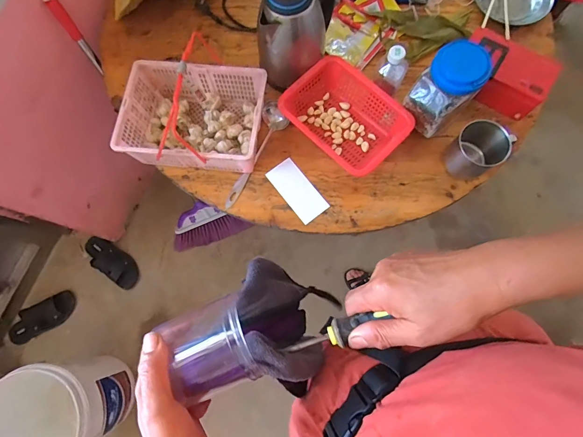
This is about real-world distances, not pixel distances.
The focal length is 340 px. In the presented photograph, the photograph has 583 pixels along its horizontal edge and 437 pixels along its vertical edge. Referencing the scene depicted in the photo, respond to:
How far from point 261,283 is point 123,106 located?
0.56 m

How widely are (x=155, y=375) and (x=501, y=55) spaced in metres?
0.87

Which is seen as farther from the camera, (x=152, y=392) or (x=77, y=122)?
(x=77, y=122)

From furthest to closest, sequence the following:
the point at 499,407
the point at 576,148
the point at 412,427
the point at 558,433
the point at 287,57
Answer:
1. the point at 576,148
2. the point at 287,57
3. the point at 412,427
4. the point at 499,407
5. the point at 558,433

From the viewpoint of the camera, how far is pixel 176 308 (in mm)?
1364

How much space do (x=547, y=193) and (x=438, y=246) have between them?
0.48 meters

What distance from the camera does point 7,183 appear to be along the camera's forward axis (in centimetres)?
87.0

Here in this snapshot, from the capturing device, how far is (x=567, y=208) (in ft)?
4.26

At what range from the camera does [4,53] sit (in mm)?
755

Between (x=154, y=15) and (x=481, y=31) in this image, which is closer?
(x=481, y=31)

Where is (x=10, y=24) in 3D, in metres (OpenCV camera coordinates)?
(-0.617, -0.424, 0.747)

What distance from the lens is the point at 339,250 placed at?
4.783 ft

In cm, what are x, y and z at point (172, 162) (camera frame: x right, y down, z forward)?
(-27.1, -12.8, 77.3)

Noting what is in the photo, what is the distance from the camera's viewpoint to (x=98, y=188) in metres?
1.17

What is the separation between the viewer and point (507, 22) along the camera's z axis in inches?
31.13

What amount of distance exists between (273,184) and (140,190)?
83.9cm

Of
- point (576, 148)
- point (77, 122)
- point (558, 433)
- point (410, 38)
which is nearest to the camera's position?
point (558, 433)

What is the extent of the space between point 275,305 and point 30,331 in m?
1.34

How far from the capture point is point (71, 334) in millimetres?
1431

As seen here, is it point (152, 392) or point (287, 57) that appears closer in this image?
point (152, 392)

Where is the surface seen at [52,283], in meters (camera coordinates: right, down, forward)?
(-0.944, 0.255, 1.344)

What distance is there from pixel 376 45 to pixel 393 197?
0.38 meters

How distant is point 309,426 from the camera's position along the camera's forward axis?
36.2 centimetres
